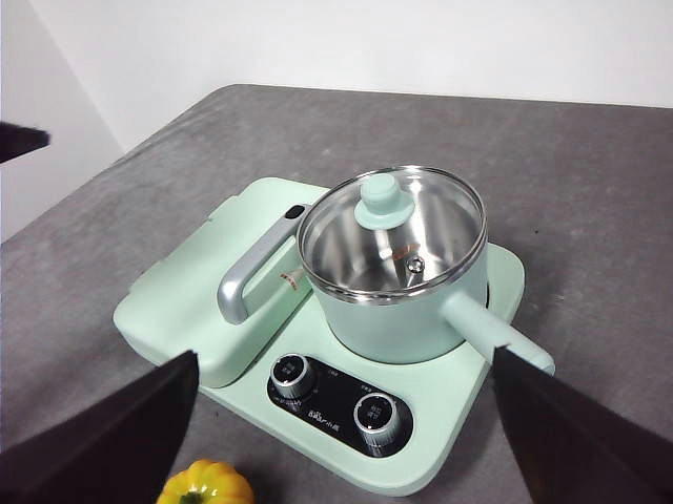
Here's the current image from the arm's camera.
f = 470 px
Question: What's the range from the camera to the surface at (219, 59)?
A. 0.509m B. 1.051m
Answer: B

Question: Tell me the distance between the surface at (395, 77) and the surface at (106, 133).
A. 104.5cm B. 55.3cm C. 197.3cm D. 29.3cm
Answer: A

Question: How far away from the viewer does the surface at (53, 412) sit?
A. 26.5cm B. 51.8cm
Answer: B

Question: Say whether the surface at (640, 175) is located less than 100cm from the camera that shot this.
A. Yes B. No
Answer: A

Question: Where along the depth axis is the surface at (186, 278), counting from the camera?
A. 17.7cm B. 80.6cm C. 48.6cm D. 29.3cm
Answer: C

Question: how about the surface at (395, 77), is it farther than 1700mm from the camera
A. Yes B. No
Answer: B

